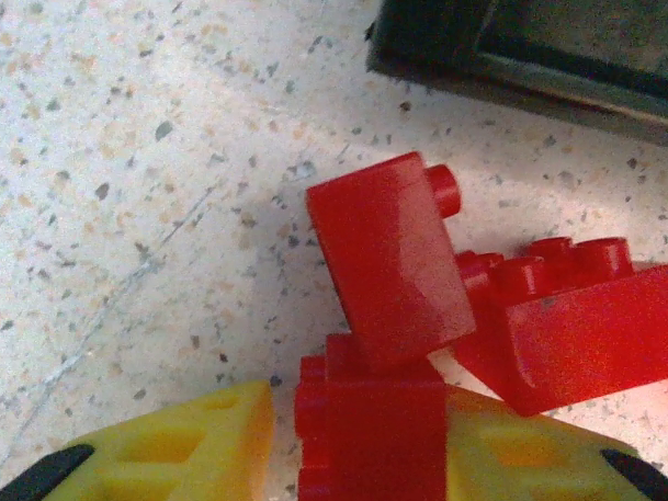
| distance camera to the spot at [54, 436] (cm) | 9.5 |
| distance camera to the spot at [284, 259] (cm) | 9.7 |
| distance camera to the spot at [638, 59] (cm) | 6.4 |
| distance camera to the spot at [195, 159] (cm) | 9.4 |
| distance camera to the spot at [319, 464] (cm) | 7.5 |
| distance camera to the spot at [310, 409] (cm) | 7.0 |
